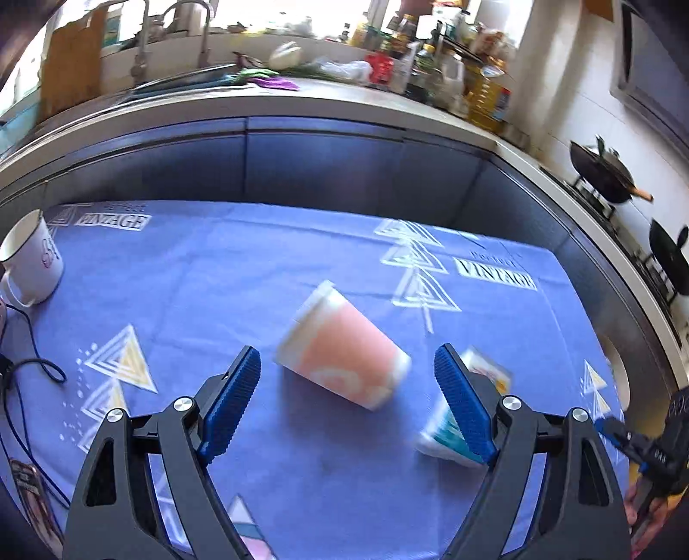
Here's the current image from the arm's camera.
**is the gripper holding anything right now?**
No, nothing in its grip

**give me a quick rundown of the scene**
A two-finger gripper with blue pads is over a table in a kitchen, with a pink and white object and a small packet in front of it. A mug and some black cable are on the left. Behind the table a counter runs around with a sink, bottles and pans on a stove.

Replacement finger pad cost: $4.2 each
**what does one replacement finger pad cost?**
A replacement finger pad costs $4.2.

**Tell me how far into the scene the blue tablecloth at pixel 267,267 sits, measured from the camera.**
27.6 cm

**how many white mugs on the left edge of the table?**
One mug

